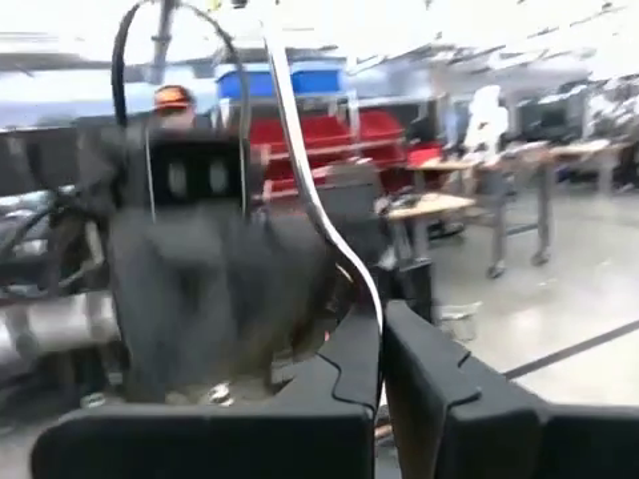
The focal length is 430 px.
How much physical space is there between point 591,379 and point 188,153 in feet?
8.282

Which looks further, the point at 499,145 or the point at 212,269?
the point at 499,145

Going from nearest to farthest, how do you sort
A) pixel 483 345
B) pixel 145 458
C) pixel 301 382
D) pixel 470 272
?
pixel 145 458
pixel 301 382
pixel 483 345
pixel 470 272

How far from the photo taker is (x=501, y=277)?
372.7cm

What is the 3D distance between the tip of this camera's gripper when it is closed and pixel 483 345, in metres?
2.780

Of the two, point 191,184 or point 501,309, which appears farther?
point 501,309

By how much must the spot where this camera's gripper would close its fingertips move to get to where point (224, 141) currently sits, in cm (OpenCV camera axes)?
(-6.0, -6.5, 9.7)

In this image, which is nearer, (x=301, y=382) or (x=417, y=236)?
(x=301, y=382)

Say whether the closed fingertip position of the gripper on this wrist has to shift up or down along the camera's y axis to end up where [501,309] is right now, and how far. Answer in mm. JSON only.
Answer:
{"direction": "down", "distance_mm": 496}

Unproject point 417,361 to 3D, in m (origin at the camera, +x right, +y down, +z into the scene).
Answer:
(0.017, 0.021, 0.072)

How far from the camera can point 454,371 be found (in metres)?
0.067

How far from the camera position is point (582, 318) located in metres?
2.770

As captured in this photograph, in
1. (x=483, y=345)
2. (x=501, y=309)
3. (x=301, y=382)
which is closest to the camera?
(x=301, y=382)

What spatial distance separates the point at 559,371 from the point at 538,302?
975 millimetres

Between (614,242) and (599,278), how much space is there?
3.796 ft

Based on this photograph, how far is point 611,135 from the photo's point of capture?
4.276 metres

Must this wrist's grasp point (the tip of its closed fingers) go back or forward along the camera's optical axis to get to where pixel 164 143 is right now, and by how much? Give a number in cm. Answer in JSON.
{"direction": "forward", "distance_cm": 8.6}

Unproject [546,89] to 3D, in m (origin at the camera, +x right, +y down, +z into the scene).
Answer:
(2.315, -1.525, 4.255)

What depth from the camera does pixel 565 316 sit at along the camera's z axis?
283.0cm

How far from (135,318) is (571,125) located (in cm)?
508.3

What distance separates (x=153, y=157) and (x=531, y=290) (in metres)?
3.636

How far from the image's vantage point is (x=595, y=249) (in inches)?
160.37

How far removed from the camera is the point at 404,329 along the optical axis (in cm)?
8.6

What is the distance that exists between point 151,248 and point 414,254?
340.2cm

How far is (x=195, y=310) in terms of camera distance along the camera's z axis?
0.148m

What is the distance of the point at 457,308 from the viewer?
322.5cm

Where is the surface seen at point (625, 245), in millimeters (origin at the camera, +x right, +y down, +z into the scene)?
(3024, 61, 4083)
